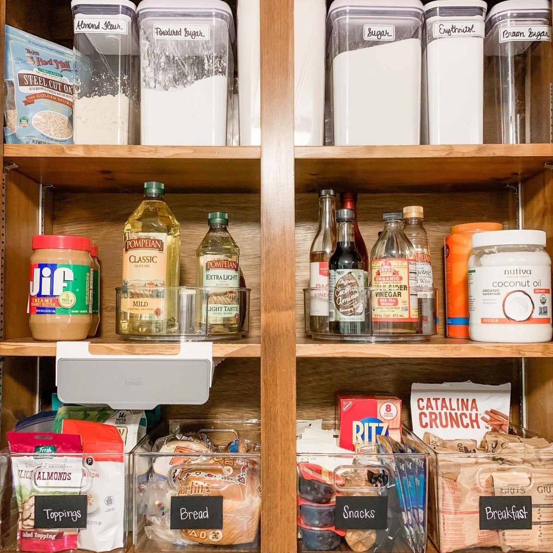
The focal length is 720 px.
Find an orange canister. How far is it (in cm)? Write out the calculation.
Location: (461, 273)
Edge pixels: (451, 337), (467, 223)
Apparent size = √((467 − 451)² + (337 − 223)²) = 115 px
Physical size ≈ 21.2 cm
Depth = focal length × physical size / apparent size = 720 × 21.2 / 115 = 132.7 cm
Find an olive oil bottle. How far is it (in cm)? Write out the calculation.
Location: (150, 266)
Edge pixels: (146, 335), (154, 181)
Apparent size = √((154 − 146)² + (335 − 181)²) = 154 px
Physical size ≈ 26.4 cm
Depth = focal length × physical size / apparent size = 720 × 26.4 / 154 = 123.4 cm
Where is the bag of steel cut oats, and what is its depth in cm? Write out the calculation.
Location: (37, 90)
Edge pixels: (31, 35), (44, 143)
Apparent size = √((44 − 31)² + (143 − 35)²) = 109 px
Physical size ≈ 19.1 cm
Depth = focal length × physical size / apparent size = 720 × 19.1 / 109 = 126.2 cm
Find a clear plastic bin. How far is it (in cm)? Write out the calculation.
Location: (183, 312)
Edge pixels: (116, 312), (248, 313)
Apparent size = √((248 − 116)² + (313 − 312)²) = 132 px
Physical size ≈ 22.6 cm
Depth = focal length × physical size / apparent size = 720 × 22.6 / 132 = 123.3 cm
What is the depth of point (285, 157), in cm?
120.9
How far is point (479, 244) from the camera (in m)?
1.242
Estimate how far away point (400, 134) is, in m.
1.229
